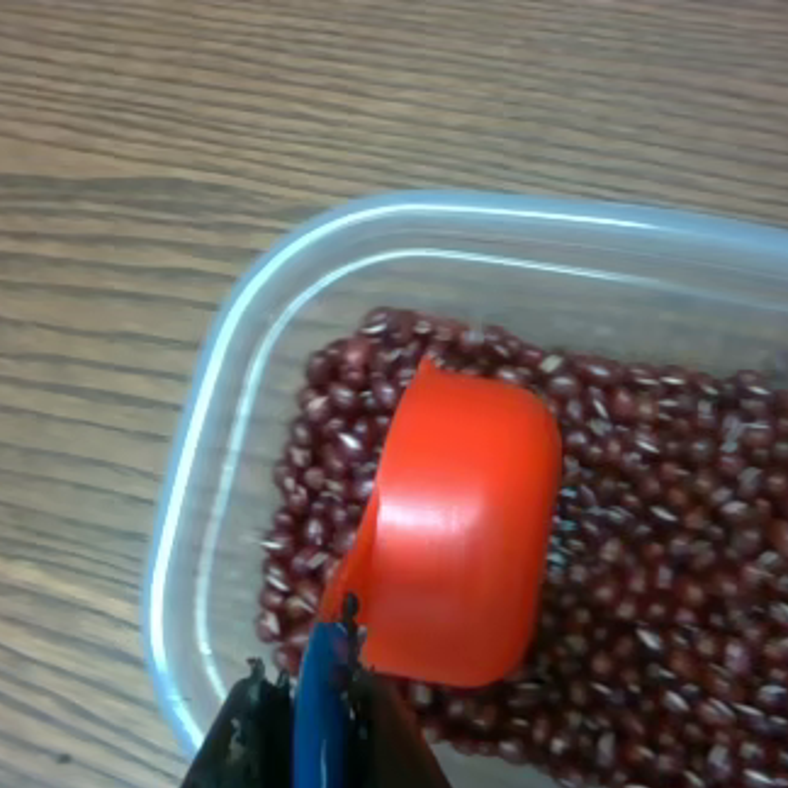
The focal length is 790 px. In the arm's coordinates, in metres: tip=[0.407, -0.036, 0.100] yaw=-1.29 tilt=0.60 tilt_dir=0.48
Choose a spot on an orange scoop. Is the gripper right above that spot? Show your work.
Orange scoop: pixel (441, 563)
Where the gripper would land: (399, 637)
Error right in the picture ≈ 0.012 m
Error up in the picture ≈ 0.019 m
Picture right, in the arm's axes = (cos(yaw), sin(yaw)) = (cos(-1.29), sin(-1.29)) = (0.277, -0.961)
Picture up, in the arm's axes = (-sin(yaw), cos(yaw)) = (0.961, 0.277)
Move = error right × picture right + error up × picture up = 0.012 × (0.277, -0.961) + 0.019 × (0.961, 0.277) = (0.022, -0.006) m
Goal = tip + move = (0.407, -0.036) + (0.022, -0.006) = (0.429, -0.042) m
Length of the move = √(0.022² + (-0.006)²) = 0.023 m
Lined up (within 0.02 m)? 0.023 ≥ 0.02, so no
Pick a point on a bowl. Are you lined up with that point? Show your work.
Bowl: pixel (643, 283)
Where the gripper would land: (399, 637)
Error right in the picture ≈ 0.048 m
Error up in the picture ≈ 0.067 m
Picture right, in the arm's axes = (cos(yaw), sin(yaw)) = (cos(-1.29), sin(-1.29)) = (0.277, -0.961)
Picture up, in the arm's axes = (-sin(yaw), cos(yaw)) = (0.961, 0.277)
Move = error right × picture right + error up × picture up = 0.048 × (0.277, -0.961) + 0.067 × (0.961, 0.277) = (0.078, -0.028) m
Goal = tip + move = (0.407, -0.036) + (0.078, -0.028) = (0.485, -0.064) m
Length of the move = √(0.078² + (-0.028)²) = 0.083 m
Lined up (within 0.02 m)? 0.083 ≥ 0.02, so no
